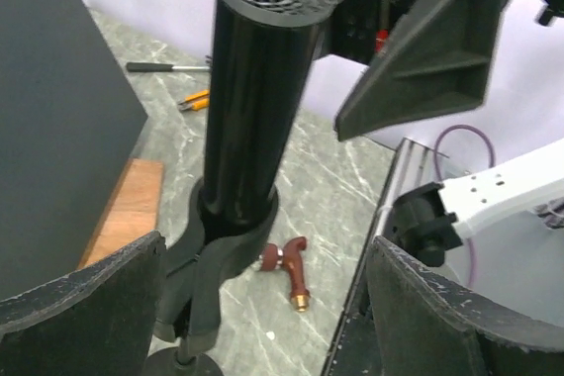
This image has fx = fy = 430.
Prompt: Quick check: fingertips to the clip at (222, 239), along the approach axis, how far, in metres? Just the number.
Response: 0.034

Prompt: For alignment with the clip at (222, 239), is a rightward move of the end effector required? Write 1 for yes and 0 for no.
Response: 0

